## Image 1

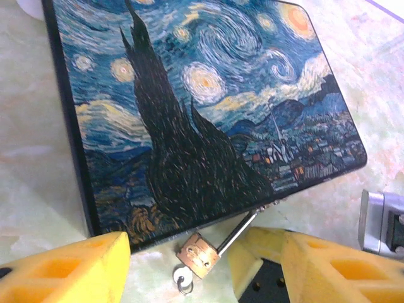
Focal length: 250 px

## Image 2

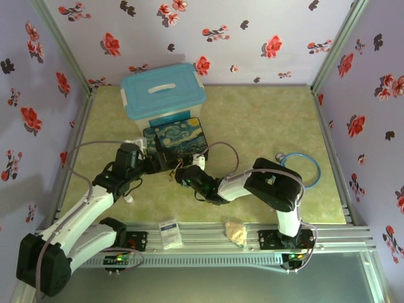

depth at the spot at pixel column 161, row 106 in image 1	153 mm
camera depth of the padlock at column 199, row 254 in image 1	212 mm
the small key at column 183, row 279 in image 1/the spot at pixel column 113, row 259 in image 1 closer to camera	the spot at pixel column 113, row 259 in image 1
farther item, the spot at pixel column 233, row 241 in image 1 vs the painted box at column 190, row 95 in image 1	the spot at pixel column 233, row 241 in image 1
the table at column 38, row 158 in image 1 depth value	187 mm
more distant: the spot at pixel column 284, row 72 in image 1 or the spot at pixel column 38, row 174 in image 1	the spot at pixel column 284, row 72 in image 1
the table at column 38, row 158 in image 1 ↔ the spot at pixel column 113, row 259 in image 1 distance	147 mm
